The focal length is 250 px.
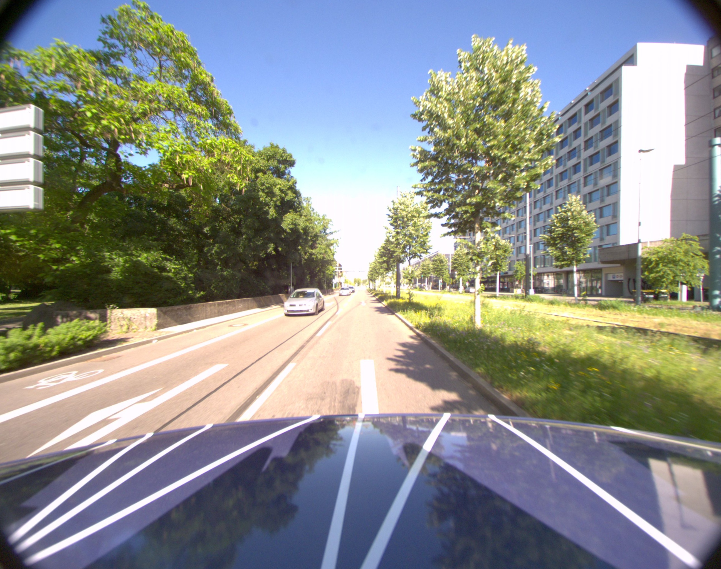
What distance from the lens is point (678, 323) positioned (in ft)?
30.9

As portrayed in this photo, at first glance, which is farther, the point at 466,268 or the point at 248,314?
the point at 466,268

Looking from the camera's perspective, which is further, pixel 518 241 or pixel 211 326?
pixel 518 241

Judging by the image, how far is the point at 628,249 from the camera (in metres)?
30.4

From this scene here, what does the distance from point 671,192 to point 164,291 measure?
56485 mm

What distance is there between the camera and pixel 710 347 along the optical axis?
6.03 metres

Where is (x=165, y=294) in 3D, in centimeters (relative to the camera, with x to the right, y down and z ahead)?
(-835, 31, 1075)

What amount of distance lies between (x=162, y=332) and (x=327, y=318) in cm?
662

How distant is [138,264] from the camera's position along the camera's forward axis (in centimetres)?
967

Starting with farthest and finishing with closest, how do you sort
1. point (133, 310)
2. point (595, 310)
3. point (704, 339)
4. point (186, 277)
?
point (595, 310)
point (186, 277)
point (133, 310)
point (704, 339)

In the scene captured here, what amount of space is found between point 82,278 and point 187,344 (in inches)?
215

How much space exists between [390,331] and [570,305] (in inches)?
546

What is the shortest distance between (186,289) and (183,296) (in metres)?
0.59

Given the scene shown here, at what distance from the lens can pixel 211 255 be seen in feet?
64.6

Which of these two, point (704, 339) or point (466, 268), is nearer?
point (704, 339)

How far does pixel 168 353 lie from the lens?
6895mm

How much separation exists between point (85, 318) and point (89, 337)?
2.71 meters

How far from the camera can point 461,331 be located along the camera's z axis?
7.11 meters

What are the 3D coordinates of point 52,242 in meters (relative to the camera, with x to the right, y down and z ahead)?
(-12.23, -1.79, 10.01)

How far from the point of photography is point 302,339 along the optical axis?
814cm

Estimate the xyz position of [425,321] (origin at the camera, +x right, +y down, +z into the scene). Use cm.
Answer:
(247, 131, 979)

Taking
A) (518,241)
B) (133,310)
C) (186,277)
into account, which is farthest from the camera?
(518,241)

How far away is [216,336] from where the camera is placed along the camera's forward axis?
902 centimetres
